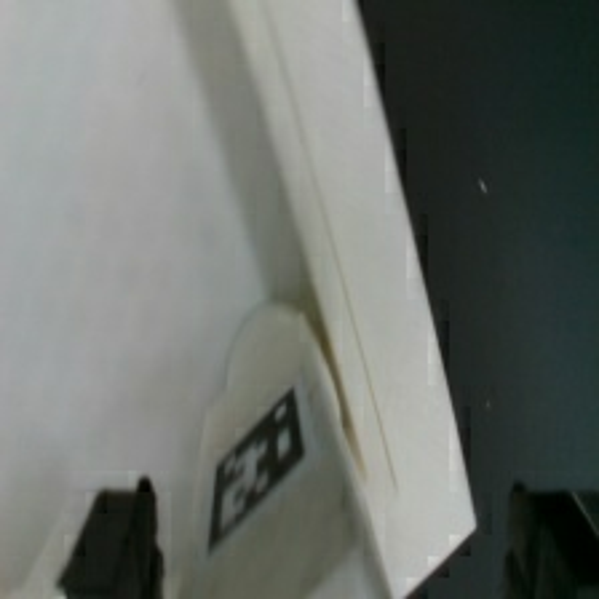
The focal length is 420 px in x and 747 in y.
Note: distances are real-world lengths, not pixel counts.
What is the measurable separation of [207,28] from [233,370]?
0.059 meters

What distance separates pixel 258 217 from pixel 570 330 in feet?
0.394

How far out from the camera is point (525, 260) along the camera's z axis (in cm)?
15.4

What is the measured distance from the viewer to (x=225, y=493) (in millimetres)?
86

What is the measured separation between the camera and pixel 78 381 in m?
0.136

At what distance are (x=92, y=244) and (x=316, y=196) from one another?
0.071m

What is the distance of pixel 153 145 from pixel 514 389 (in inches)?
5.39

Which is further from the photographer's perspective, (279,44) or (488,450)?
(488,450)

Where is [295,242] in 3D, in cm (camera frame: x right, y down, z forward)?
(-0.3, -1.0, 13.8)

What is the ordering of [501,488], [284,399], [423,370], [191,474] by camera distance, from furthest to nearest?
[501,488] > [191,474] > [423,370] > [284,399]

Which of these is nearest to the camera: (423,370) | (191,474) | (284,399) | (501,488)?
(284,399)

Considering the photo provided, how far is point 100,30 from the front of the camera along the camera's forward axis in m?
0.123

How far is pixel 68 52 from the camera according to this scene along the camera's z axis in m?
0.122

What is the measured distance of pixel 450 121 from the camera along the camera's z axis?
0.143 metres

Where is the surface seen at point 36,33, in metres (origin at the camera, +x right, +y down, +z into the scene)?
(-0.076, -0.042, 0.121)

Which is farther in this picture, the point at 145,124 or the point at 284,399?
the point at 145,124

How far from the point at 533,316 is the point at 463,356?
27 mm

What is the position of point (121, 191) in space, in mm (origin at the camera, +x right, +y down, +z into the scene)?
(-56, -18, 129)

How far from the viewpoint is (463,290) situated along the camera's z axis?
152 mm

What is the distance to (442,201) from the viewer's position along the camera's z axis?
146mm

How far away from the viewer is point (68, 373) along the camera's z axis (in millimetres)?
135

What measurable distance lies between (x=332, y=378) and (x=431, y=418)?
30 millimetres
